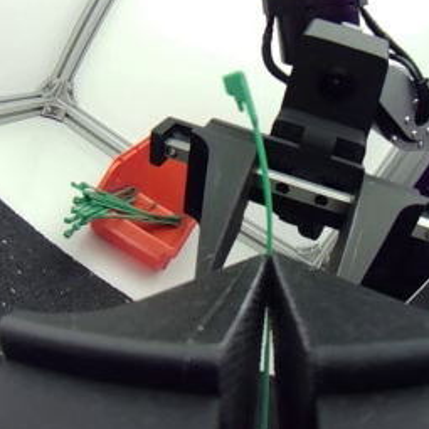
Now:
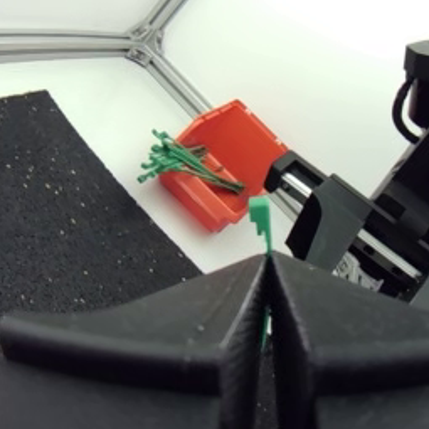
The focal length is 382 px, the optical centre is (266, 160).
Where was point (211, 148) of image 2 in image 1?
[140, 188]
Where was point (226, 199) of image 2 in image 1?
[162, 235]
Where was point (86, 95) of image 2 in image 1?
[8, 161]
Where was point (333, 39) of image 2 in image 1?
[238, 51]
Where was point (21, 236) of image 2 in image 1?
out of view
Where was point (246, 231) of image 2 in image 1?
[187, 261]
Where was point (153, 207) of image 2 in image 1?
[91, 259]
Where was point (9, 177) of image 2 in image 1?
out of view
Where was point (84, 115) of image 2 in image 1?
[7, 182]
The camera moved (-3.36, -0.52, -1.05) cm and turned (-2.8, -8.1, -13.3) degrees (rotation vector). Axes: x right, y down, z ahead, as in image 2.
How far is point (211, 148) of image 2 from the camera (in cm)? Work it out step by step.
In image 1: (140, 188)
Lens distortion: too large to triangulate
Depth by eye ≈ 74.2 cm
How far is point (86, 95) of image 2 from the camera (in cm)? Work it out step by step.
In image 1: (8, 161)
Lens distortion: too large to triangulate
Depth by eye ≈ 58.1 cm
